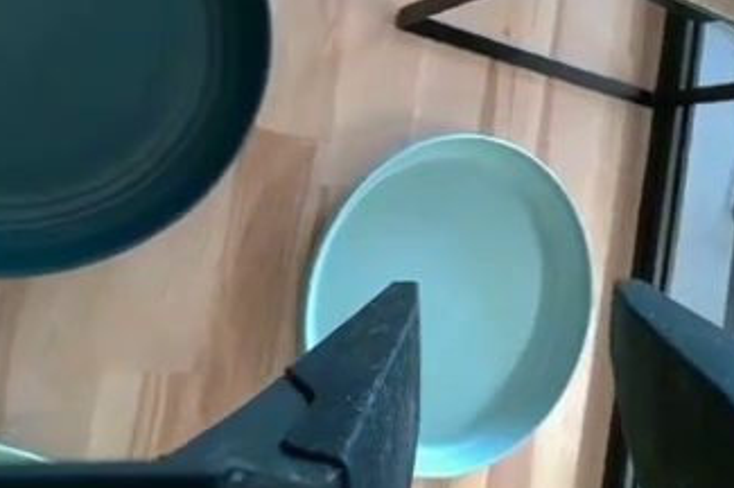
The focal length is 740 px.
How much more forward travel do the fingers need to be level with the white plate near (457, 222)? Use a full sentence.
Ignoring sideways offset, the white plate near (457, 222) is ahead of the fingertips along the gripper's axis by 29 centimeters.
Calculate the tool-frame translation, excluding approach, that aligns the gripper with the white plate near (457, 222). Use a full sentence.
Move the gripper 1 centimeter to the left and 11 centimeters down.
